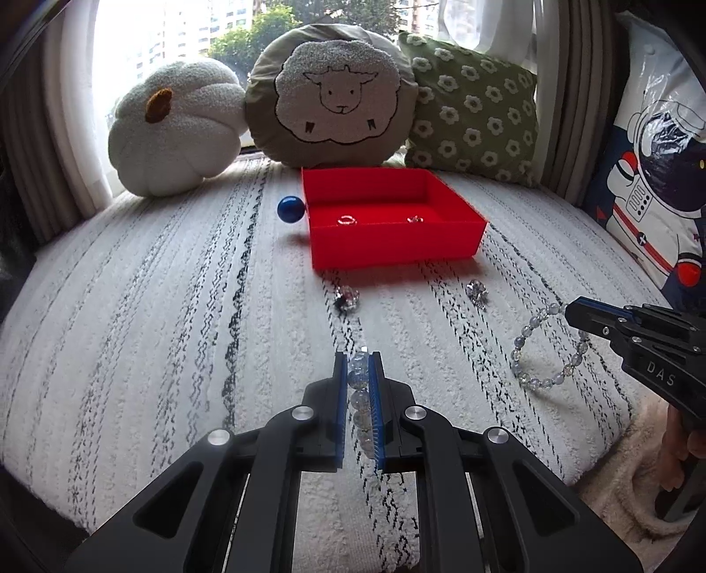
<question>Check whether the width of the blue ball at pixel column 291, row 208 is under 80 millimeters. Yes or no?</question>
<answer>Yes.</answer>
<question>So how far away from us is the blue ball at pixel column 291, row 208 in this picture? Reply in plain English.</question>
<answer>The blue ball at pixel column 291, row 208 has a depth from the camera of 306 millimeters.</answer>
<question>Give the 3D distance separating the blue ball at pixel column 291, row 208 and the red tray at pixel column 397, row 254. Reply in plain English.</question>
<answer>The real-world distance between the blue ball at pixel column 291, row 208 and the red tray at pixel column 397, row 254 is approximately 135 millimeters.</answer>
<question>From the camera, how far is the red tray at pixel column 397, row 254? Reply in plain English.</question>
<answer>The range from the camera to the red tray at pixel column 397, row 254 is 285 millimeters.</answer>
